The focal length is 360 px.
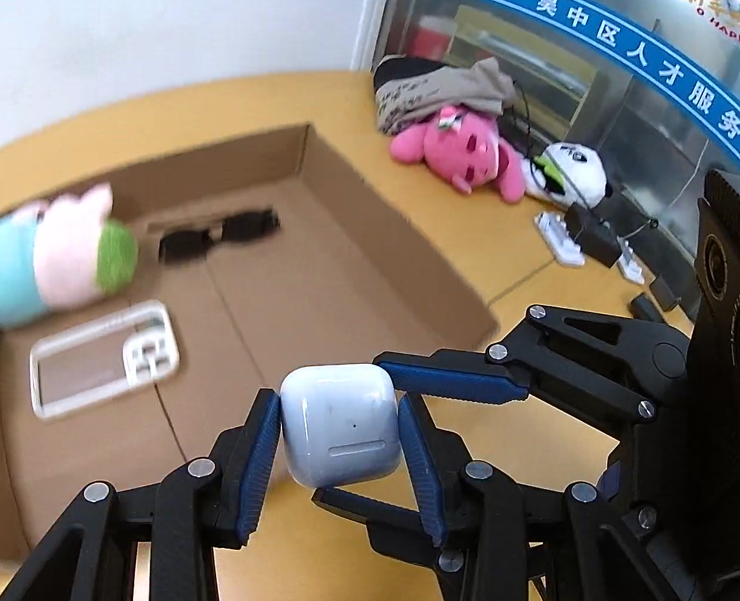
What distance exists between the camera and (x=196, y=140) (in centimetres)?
50.9

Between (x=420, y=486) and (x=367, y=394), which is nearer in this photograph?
(x=420, y=486)

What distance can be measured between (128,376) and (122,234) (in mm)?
127

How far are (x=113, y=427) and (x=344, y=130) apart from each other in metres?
0.599

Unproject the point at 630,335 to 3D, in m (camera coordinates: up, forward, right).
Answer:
(-0.014, 0.120, 0.108)

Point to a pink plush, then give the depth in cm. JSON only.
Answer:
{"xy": [461, 152], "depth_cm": 51.6}

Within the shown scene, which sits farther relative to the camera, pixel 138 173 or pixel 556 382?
pixel 138 173

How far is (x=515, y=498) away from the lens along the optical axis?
0.230 feet

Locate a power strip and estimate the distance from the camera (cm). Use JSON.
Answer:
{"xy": [558, 235], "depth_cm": 54.7}

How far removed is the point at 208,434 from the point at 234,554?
98 mm

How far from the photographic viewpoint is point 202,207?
0.399 metres

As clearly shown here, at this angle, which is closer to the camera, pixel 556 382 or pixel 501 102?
pixel 556 382

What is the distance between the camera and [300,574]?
204 millimetres

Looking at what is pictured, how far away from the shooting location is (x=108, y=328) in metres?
0.269

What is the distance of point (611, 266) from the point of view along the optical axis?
1.875 ft

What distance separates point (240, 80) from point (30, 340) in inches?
29.72

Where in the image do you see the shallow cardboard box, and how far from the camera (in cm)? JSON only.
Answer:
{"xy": [391, 205], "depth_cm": 35.3}

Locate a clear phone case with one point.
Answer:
[105, 358]

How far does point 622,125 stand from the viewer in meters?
0.576

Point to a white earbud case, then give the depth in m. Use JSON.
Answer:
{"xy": [338, 423], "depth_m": 0.114}

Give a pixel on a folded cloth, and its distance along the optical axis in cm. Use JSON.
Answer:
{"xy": [432, 90], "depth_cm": 58.7}

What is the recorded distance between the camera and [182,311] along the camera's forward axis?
1.009 feet

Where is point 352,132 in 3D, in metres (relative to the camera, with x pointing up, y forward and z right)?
(0.313, 0.625, -0.028)
